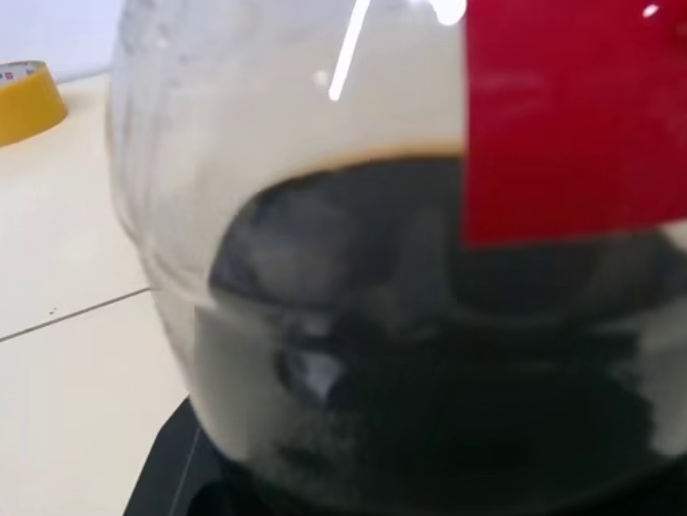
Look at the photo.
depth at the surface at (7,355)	24cm.
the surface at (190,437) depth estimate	7cm.
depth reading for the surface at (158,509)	6cm.
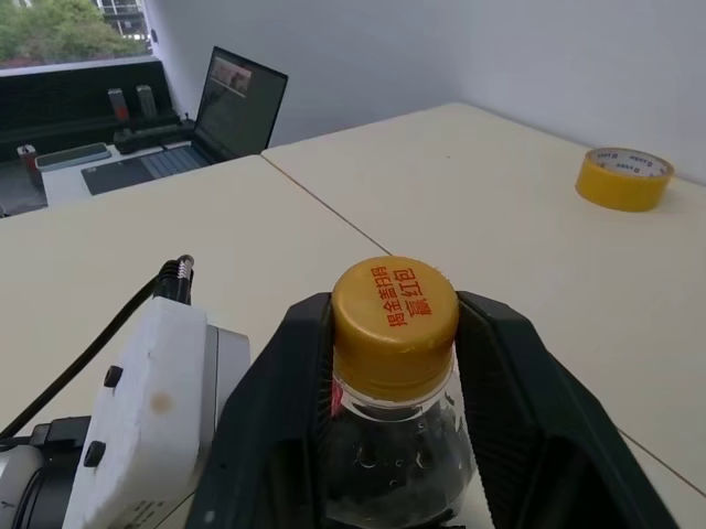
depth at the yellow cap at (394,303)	9cm.
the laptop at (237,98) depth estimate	93cm.
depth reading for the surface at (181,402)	10cm.
